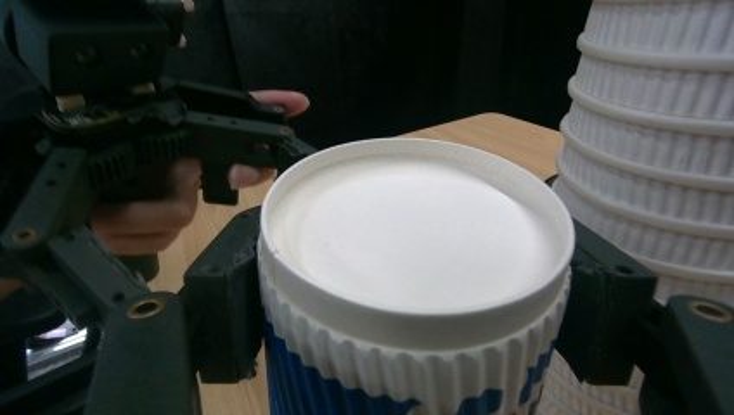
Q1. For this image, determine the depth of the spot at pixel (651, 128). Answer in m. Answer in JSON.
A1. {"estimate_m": 0.101}

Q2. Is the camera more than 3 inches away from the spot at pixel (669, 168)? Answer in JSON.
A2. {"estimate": true}

